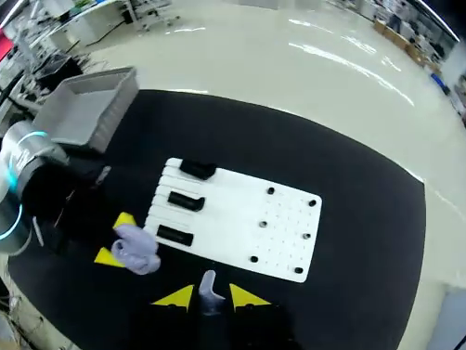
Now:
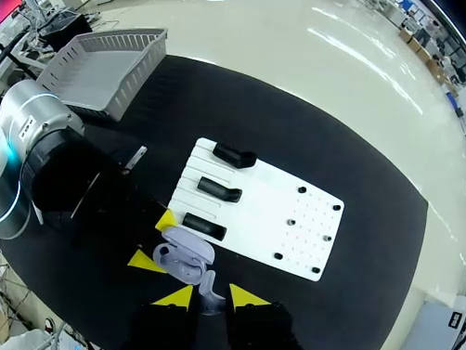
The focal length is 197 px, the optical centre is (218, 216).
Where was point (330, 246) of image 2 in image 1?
[311, 243]
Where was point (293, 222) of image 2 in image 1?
[265, 223]
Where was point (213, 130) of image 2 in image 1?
[181, 149]
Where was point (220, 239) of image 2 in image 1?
[189, 245]
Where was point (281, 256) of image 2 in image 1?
[257, 259]
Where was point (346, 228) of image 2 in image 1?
[328, 223]
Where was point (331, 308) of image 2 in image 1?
[326, 310]
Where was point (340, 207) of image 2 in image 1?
[316, 202]
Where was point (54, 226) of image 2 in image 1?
[52, 247]
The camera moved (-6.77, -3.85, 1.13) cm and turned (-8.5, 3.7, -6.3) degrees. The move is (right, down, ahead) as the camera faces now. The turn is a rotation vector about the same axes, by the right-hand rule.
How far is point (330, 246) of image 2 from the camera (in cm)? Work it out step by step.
In image 1: (311, 243)
Lens distortion: too large to triangulate
Estimated depth ≈ 31.4 cm
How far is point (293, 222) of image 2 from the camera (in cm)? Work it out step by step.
In image 1: (265, 223)
Lens distortion: too large to triangulate
Estimated depth ≈ 30.8 cm
